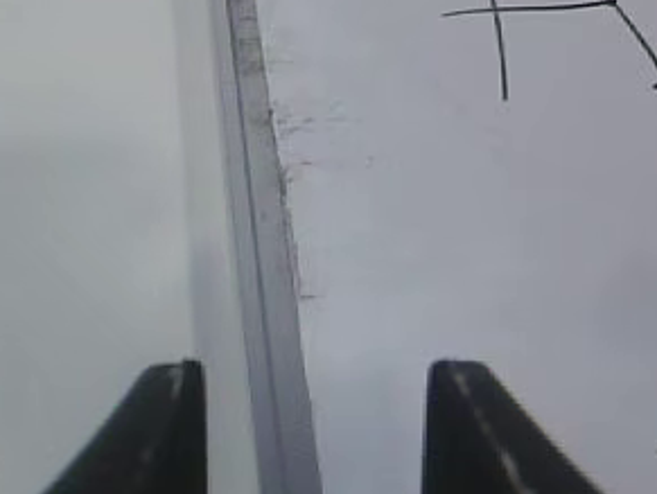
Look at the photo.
- Roughly how much farther back than the point at <37, 490> is the point at <152, 100>? A rough figure will do.
- Roughly 80 mm.
- How far is it from the point at <154, 147> over to the point at <21, 168>? A rough figure will do.
- Roughly 47 mm.
- Give me the depth of the point at <21, 168>. A rough figure will do.
- Roughly 388 mm.
- Using depth, how far is the point at <152, 100> from the point at <335, 314>? A rough figure will do.
- Roughly 113 mm.
- Range to the point at <154, 147>? A rough figure will do.
- Roughly 392 mm.
- How much distance separates the camera from the point at <448, 382>? A rough figure will do.
- Roughly 113 mm.
- Please report the distance between the lens and the point at <631, 140>. A rough figure will do.
- Roughly 389 mm.
